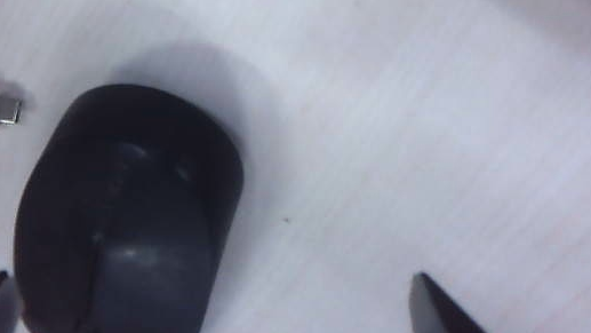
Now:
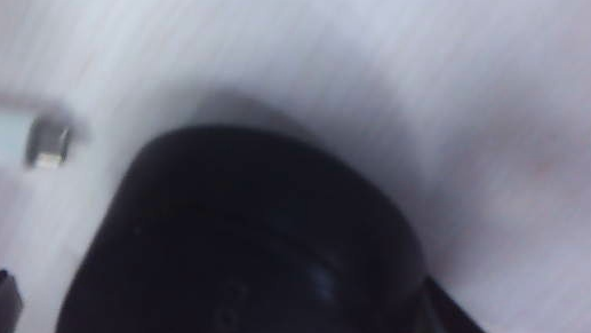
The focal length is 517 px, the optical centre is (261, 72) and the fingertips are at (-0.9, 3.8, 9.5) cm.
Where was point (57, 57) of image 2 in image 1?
[13, 53]
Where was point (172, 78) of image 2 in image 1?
[88, 63]
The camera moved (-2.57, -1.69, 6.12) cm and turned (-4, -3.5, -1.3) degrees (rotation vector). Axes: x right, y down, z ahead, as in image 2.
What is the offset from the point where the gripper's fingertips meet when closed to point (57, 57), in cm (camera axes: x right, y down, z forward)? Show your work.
In image 1: (13, 53)
Lens distortion: small
Corrected for the turn = (13, 53) rotated by (4, 3.5, 1.3) degrees = (50, 13)
Shift in y = 13 - 57 = -44 px
Pixels from centre = 13 - 72 = -59 px
Depth = (focal length * move down - pixels from centre * move ahead) / shift = (517 * (-1.69) - (-59) * 6.12) / (-44) = (-873.73 - (-361.08)) / (-44) = -512.65 / (-44) = 11.7 cm
Right of the camera = (x - centre x) * depth / focal length = (57 - 261) * 11.7 / 517 = -4.6 cm
Down from the camera = (y - centre y) * depth / focal length = (57 - 72) * 11.7 / 517 = -0.3 cm
Offset = (right, down, depth) - fingertips = (-4.6, -0.3, 11.7) - (-0.9, 3.8, 9.5) = (-3.7, -4.1, 2.2) cm
Would closing now pinch that exact spot? no
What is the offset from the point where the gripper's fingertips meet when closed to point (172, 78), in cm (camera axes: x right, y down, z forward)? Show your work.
In image 1: (88, 63)
Lens distortion: small
Corrected for the turn = (88, 63) rotated by (4, 3.5, 1.3) degrees = (123, 24)
Shift in y = 24 - 78 = -54 px
Pixels from centre = 24 - 72 = -48 px
Depth = (focal length * move down - pixels from centre * move ahead) / shift = (517 * (-1.69) - (-48) * 6.12) / (-54) = (-873.73 - (-293.76)) / (-54) = -579.97 / (-54) = 10.7 cm
Right of the camera = (x - centre x) * depth / focal length = (172 - 261) * 10.7 / 517 = -1.8 cm
Down from the camera = (y - centre y) * depth / focal length = (78 - 72) * 10.7 / 517 = 0.1 cm
Offset = (right, down, depth) - fingertips = (-1.8, 0.1, 10.7) - (-0.9, 3.8, 9.5) = (-0.9, -3.7, 1.2) cm
Would closing now pinch that exact spot? no
